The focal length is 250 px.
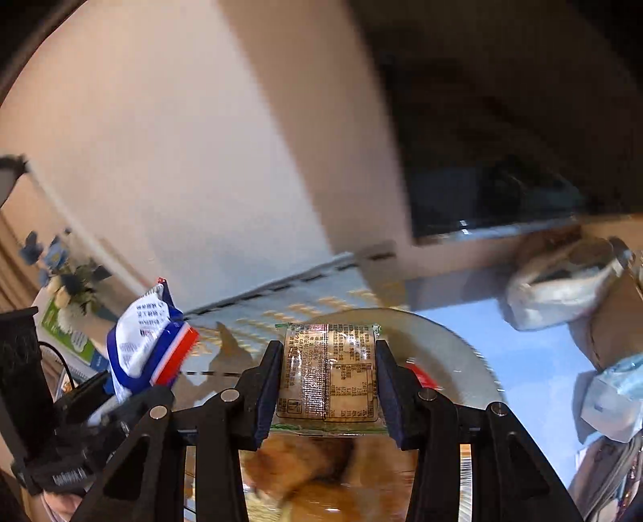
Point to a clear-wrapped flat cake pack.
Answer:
[328, 374]

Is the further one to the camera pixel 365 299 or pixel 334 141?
pixel 365 299

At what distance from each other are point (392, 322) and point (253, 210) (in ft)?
0.643

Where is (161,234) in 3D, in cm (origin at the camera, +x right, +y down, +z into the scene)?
(-23.4, -7.1, 30.2)

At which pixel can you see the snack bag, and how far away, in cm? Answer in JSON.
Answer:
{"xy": [149, 341], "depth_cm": 11.7}

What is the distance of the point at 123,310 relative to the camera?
49.3 centimetres

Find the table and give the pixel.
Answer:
(529,381)

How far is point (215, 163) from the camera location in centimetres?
22.6

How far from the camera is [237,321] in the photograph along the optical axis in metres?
0.318

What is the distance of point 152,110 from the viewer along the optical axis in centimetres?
17.1

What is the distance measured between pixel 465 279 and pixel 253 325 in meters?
0.300

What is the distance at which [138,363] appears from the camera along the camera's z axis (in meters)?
0.117

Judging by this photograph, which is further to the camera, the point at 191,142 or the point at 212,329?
the point at 212,329

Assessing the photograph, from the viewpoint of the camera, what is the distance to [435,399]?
0.063m

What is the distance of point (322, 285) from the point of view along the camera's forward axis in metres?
0.281

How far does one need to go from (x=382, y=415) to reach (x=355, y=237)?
0.757ft

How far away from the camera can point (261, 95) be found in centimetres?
17.3

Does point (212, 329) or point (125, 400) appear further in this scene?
point (212, 329)

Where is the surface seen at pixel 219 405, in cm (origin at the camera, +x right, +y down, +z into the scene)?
(-2.9, 3.5, 6.1)

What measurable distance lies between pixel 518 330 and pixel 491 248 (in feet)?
0.377
